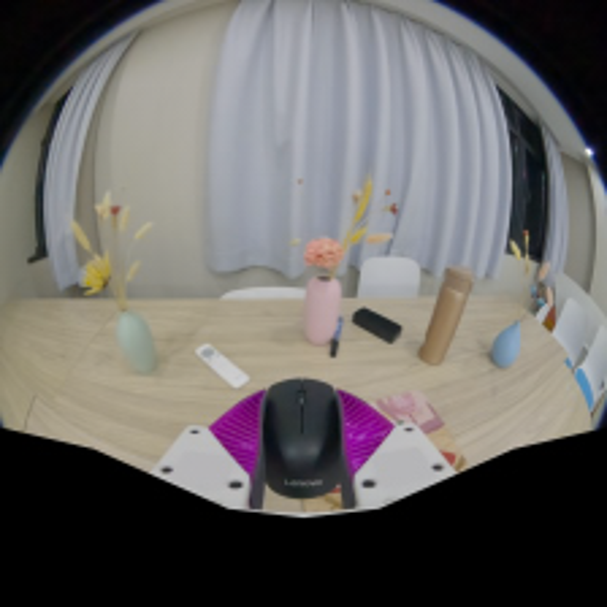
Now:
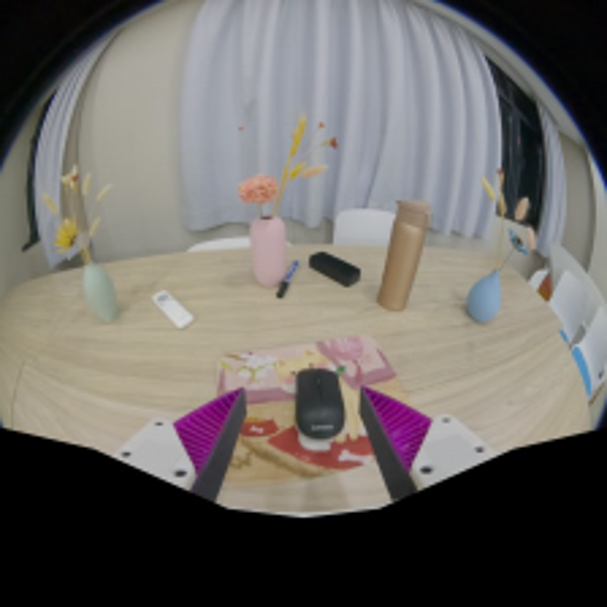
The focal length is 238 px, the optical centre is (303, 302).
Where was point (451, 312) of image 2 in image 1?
[478, 361]
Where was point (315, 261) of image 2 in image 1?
[358, 318]
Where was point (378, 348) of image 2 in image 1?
[426, 401]
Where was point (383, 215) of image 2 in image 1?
[407, 264]
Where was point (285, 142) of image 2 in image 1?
[315, 187]
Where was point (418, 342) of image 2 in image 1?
[457, 392]
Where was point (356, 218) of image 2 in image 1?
[379, 265]
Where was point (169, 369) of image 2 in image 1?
hidden
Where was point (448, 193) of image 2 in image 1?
[464, 238]
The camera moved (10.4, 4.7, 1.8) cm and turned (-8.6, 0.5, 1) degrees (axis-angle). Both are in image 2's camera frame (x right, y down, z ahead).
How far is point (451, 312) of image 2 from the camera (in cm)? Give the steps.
Same point in image 1: (478, 361)
Lens distortion: too large to triangulate
Depth by eye ≈ 45.7 cm
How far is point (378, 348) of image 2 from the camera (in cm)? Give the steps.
Same point in image 1: (426, 401)
Lens distortion: too large to triangulate
Depth by eye ≈ 37.0 cm
